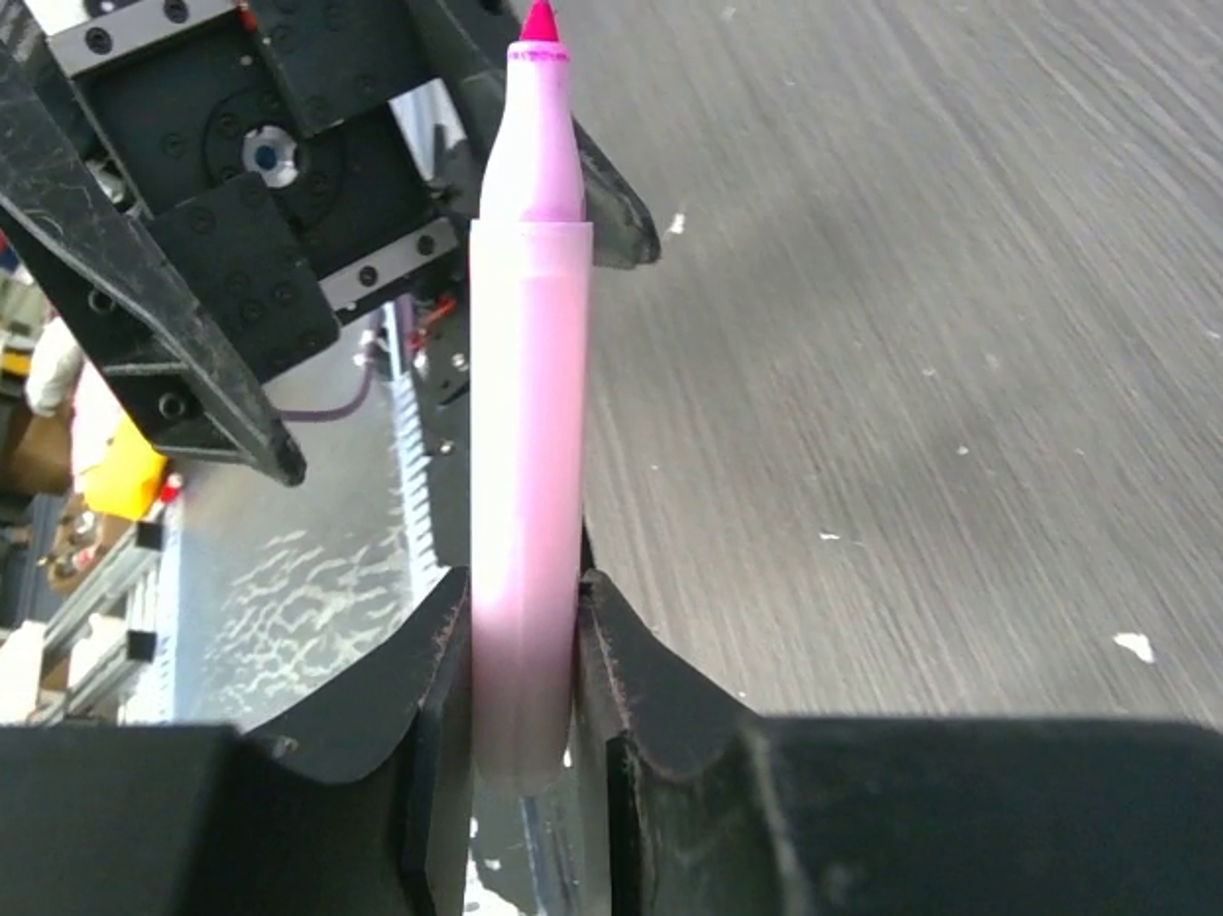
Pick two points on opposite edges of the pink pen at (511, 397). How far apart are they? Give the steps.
Actual size ≈ 1.4 cm
Opposite edges: (470, 397), (582, 397)
Apparent size = 582 - 470 = 112 px
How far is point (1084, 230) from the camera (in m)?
0.29
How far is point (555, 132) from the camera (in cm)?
9.7
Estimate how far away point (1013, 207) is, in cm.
31.0
